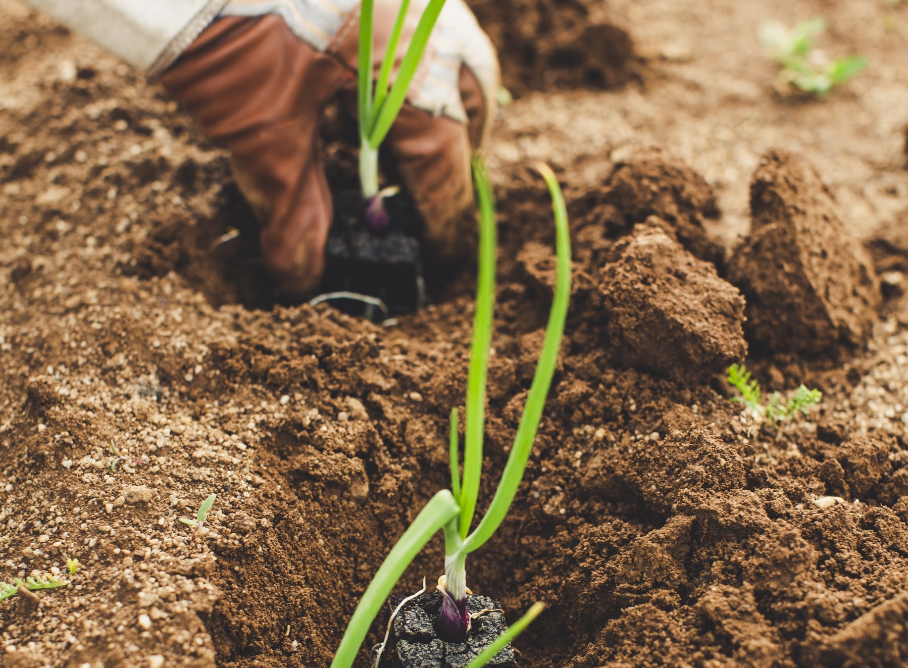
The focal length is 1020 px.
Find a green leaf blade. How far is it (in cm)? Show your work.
Position in the image: (539, 378)
Endpoints: (479, 546), (553, 173)
Span in the image = sqrt((553 - 479)^2 + (546 - 173)^2) = 380 px
Actual span ≈ 11.4 cm
Distance = focal length * actual span / span in the image = 1020 * 11.4 / 380 = 30.6 cm
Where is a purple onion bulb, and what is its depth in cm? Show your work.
Position in the image: (452, 619)
Endpoints: (446, 589), (454, 642)
Span in the image = sqrt((454 - 446)^2 + (642 - 589)^2) = 54 px
Actual span ≈ 1.8 cm
Distance = focal length * actual span / span in the image = 1020 * 1.8 / 54 = 34.0 cm
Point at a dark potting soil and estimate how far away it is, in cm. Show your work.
Position in the image: (375, 254)
Endpoints: (353, 190), (397, 313)
Span in the image = sqrt((397 - 353)^2 + (313 - 190)^2) = 131 px
Actual span ≈ 5.9 cm
Distance = focal length * actual span / span in the image = 1020 * 5.9 / 131 = 45.9 cm
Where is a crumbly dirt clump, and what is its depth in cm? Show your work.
Position in the image: (802, 266)
Endpoints: (773, 150), (826, 353)
Span in the image = sqrt((826 - 773)^2 + (353 - 150)^2) = 210 px
Actual span ≈ 8.9 cm
Distance = focal length * actual span / span in the image = 1020 * 8.9 / 210 = 43.2 cm
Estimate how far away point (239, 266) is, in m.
0.486
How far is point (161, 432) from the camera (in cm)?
39.3
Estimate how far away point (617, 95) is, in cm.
59.7
